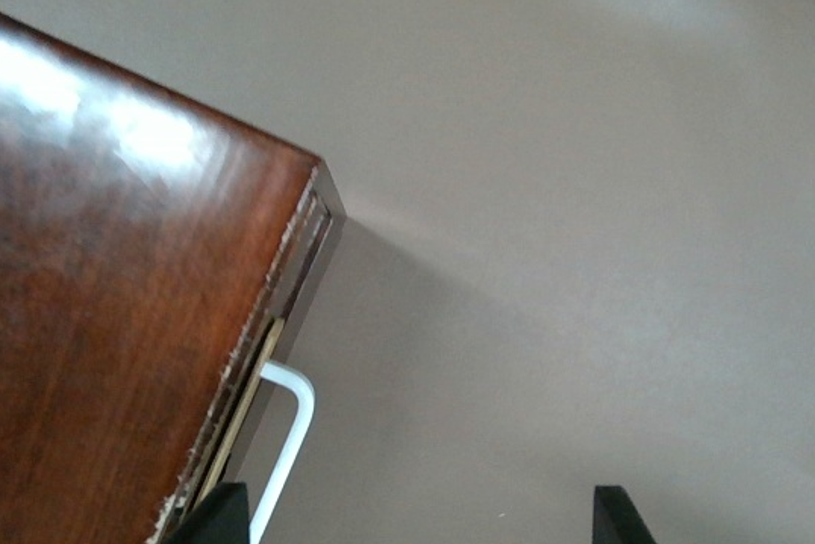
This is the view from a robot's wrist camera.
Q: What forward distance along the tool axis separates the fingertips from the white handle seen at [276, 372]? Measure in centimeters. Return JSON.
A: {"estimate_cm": 11.3}
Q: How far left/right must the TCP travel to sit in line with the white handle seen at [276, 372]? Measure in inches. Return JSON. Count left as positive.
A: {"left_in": 3.0}
